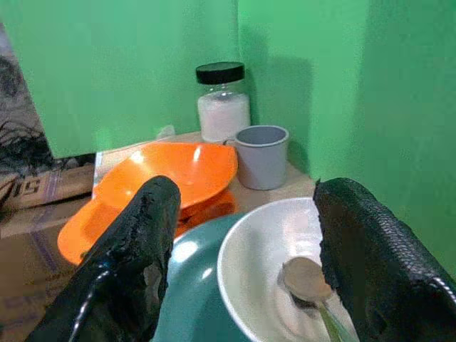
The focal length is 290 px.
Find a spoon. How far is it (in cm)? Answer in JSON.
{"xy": [303, 274], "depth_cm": 27.3}
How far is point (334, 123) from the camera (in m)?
0.38
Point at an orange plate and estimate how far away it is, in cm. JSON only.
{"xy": [201, 169], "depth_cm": 45.1}
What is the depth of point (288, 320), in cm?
24.9
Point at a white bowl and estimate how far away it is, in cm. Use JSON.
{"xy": [281, 231], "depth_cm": 29.7}
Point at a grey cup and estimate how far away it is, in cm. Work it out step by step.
Location: (261, 145)
Endpoints: (238, 157), (286, 157)
Span in pixels = 286 - 238 = 48 px
Actual span ≈ 7.3 cm
Depth = focal length * actual span / span in pixels = 290 * 7.3 / 48 = 44.1 cm
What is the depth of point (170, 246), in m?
0.09
